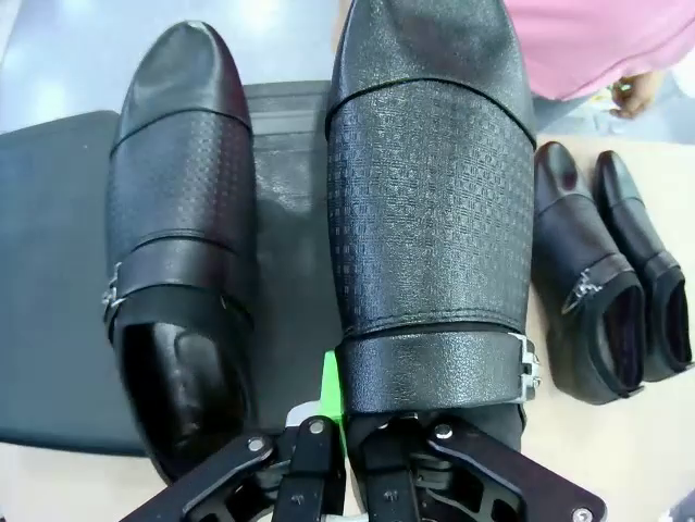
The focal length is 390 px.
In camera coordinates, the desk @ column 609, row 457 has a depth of 38 cm.
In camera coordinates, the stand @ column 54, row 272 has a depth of 22 cm.
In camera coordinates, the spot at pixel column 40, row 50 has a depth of 111 cm.
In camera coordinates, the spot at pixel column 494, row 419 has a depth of 10 cm.
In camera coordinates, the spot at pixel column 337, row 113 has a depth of 12 cm.
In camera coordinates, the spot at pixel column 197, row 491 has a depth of 8 cm.
